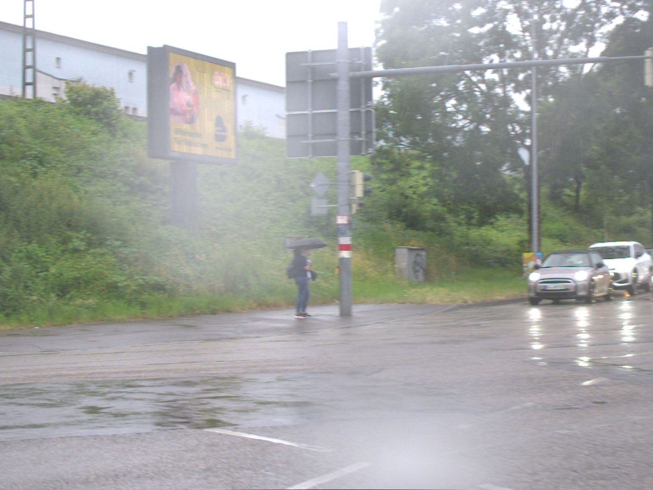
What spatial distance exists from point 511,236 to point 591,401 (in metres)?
47.3

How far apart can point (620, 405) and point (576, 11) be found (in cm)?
3576

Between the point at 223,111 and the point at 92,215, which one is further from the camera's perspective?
the point at 223,111

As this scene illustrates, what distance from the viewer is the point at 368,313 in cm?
3084

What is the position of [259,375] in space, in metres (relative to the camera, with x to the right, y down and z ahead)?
(-0.73, 1.41, 15.22)

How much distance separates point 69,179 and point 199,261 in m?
3.98

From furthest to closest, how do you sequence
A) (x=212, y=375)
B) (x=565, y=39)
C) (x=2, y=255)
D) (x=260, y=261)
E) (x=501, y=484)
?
(x=565, y=39) → (x=260, y=261) → (x=2, y=255) → (x=212, y=375) → (x=501, y=484)

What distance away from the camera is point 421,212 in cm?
5438

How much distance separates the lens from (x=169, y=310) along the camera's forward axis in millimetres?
29622

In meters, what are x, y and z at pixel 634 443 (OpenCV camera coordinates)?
(2.05, 1.31, 9.30)

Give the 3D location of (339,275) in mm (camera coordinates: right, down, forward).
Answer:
(341, 776, 36431)

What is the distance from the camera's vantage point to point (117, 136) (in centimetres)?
4153

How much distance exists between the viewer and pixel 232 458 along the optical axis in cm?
900

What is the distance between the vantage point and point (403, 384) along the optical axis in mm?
13211

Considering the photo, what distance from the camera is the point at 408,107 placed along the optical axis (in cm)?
4592

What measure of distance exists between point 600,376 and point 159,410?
455 cm

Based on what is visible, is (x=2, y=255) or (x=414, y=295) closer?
(x=2, y=255)

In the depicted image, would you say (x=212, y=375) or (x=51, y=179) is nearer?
(x=212, y=375)

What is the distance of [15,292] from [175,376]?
1315cm

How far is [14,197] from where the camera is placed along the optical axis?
101 ft

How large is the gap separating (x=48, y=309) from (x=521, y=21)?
25327 millimetres

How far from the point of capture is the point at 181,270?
1227 inches

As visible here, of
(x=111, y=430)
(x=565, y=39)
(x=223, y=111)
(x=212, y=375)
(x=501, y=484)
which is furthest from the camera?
(x=565, y=39)
